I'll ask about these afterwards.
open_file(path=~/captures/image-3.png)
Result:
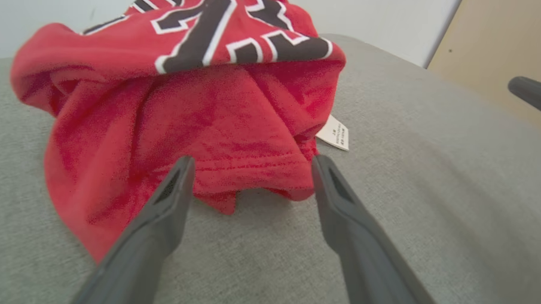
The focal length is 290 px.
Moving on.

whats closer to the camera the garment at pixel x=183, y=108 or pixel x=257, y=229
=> The garment at pixel x=183, y=108, I think.
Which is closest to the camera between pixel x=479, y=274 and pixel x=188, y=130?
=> Should be pixel x=188, y=130.
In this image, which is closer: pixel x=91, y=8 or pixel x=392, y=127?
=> Pixel x=392, y=127 is in front.
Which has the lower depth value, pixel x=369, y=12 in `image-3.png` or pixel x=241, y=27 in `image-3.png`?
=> Pixel x=241, y=27 in `image-3.png` is closest.
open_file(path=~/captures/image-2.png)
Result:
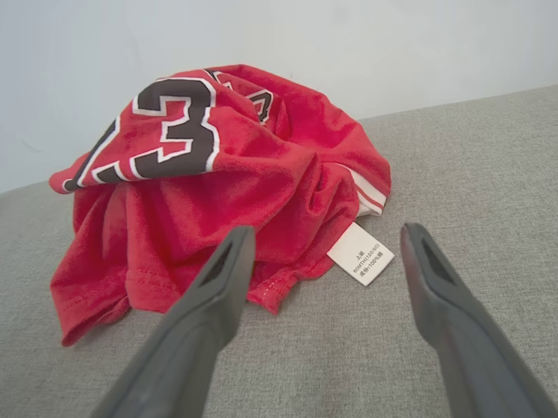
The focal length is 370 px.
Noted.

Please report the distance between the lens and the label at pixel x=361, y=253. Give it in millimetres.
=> About 216mm from the camera.
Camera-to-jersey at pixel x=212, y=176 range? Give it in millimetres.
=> I'd say 200mm.
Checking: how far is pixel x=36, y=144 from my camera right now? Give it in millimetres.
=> 800mm, roughly.
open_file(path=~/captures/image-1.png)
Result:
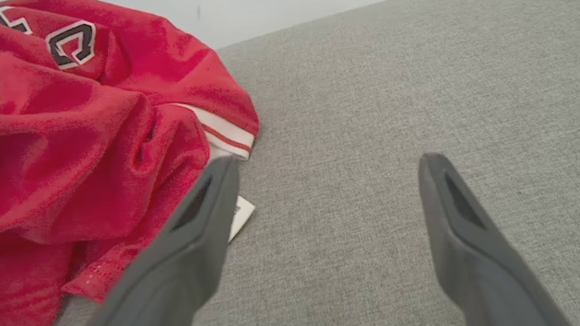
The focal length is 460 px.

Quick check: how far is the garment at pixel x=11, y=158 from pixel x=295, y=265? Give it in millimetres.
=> Close to 125mm.
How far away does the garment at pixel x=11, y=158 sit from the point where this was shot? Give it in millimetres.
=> 197mm, roughly.
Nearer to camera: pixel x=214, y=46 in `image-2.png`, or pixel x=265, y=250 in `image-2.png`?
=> Pixel x=265, y=250 in `image-2.png`.
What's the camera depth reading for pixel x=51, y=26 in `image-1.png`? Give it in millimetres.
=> Roughly 257mm.
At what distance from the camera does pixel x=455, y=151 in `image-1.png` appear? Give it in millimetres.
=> 219mm or so.
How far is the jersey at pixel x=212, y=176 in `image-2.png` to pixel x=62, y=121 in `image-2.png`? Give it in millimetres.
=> approx 680mm
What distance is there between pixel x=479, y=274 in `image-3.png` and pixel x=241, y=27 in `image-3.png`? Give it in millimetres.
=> Estimated: 213mm.
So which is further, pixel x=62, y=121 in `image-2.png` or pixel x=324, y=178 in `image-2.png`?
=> Pixel x=62, y=121 in `image-2.png` is more distant.
